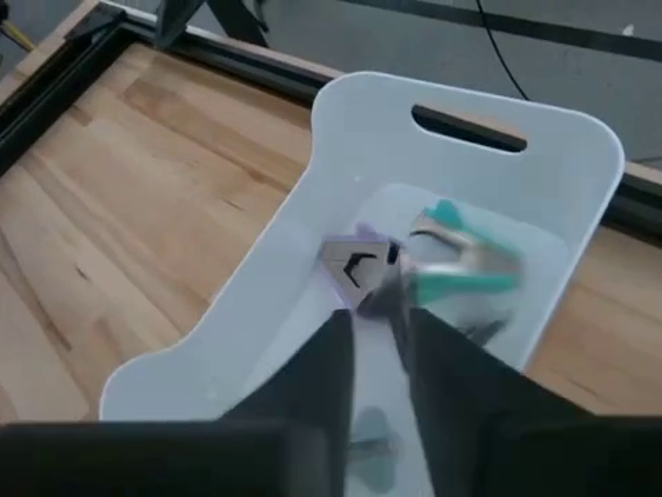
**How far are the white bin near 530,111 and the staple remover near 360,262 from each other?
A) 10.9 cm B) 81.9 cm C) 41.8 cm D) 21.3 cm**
A) 10.9 cm

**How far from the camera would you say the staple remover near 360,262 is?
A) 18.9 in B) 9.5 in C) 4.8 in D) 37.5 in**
B) 9.5 in

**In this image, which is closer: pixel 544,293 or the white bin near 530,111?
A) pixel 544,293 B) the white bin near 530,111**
B) the white bin near 530,111

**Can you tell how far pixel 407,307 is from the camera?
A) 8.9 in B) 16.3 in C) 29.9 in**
A) 8.9 in

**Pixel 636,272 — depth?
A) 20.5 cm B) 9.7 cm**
A) 20.5 cm

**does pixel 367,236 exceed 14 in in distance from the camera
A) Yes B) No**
B) No

